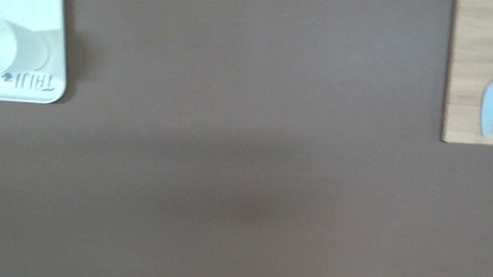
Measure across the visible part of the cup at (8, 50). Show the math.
Real span ≈ 6.7 cm
Opposite edges: (8, 21), (8, 71)
Span in the image = 71 - 21 = 50 px
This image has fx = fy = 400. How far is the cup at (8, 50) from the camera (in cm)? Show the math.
Distance from the camera = focal length * real span / span in the image = 400 * 6.7 / 50 = 53.6 cm
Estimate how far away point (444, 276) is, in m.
0.627
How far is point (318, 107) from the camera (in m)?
0.591
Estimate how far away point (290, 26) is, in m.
0.572
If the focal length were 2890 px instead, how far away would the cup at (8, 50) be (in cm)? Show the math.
Distance from the camera = focal length * real span / span in the image = 2890 * 6.7 / 50 = 387.3 cm
